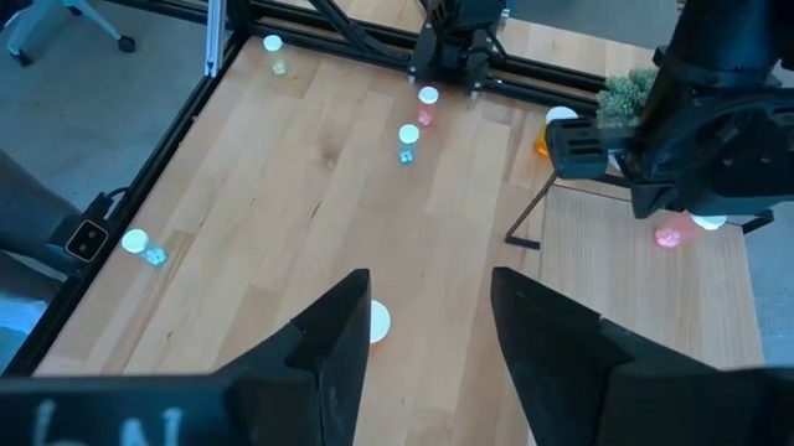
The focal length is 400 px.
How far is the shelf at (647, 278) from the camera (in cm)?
35.7
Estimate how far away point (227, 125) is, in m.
0.615
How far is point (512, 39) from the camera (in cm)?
72.3
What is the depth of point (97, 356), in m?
0.461
